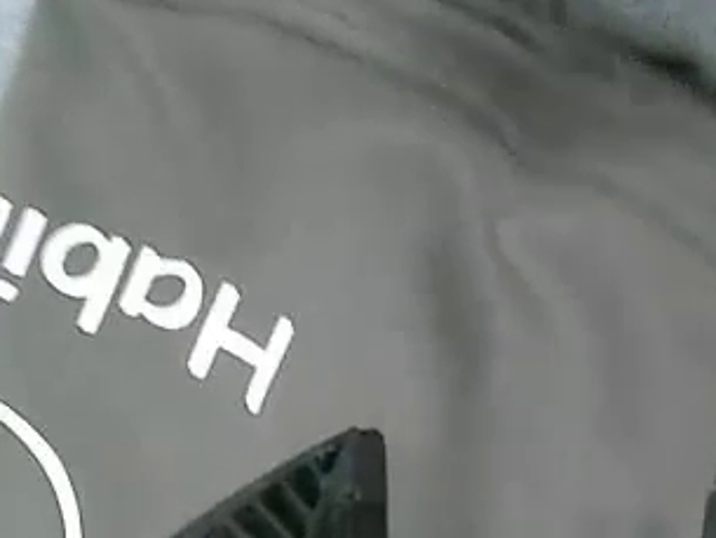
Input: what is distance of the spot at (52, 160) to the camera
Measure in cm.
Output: Around 21 cm.
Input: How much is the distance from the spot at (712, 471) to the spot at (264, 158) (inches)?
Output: 4 in or so.
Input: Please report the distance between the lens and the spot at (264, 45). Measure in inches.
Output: It's roughly 8 in from the lens.
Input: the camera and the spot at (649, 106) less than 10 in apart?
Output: yes
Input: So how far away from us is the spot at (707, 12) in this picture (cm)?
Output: About 18 cm from the camera.
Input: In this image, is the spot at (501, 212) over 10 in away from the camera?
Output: no
